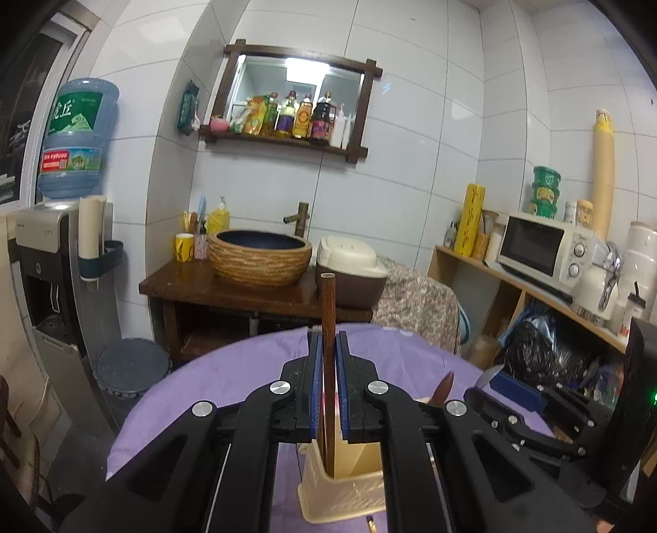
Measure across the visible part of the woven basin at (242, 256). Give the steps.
Actual size ~ 33.7 cm
Edge pixels: (209, 253), (308, 264)
Size in pixels = sqrt((308 - 209)**2 + (264 - 253)**2) = 100 px
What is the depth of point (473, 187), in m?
1.029
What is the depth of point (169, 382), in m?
0.341
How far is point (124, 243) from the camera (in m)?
0.659
